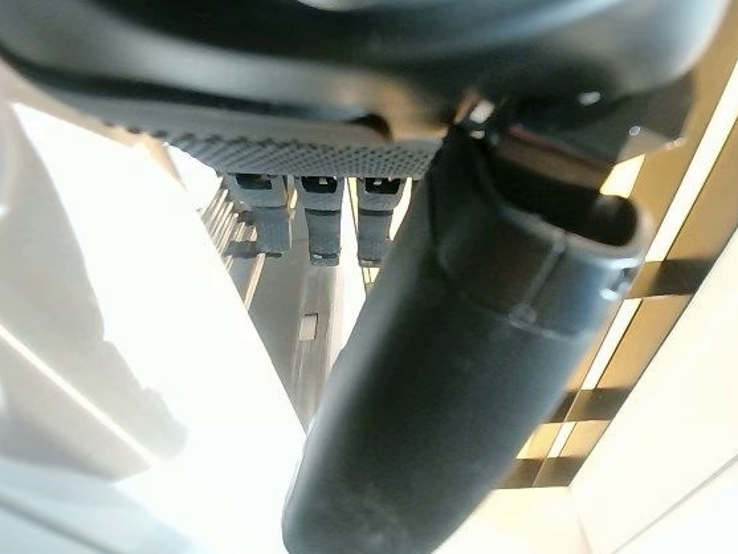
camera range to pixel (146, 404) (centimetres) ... 12.1
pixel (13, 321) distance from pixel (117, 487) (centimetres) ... 4.6
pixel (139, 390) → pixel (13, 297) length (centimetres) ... 4.4
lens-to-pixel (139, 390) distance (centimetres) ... 12.5
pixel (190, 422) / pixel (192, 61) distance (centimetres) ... 13.5
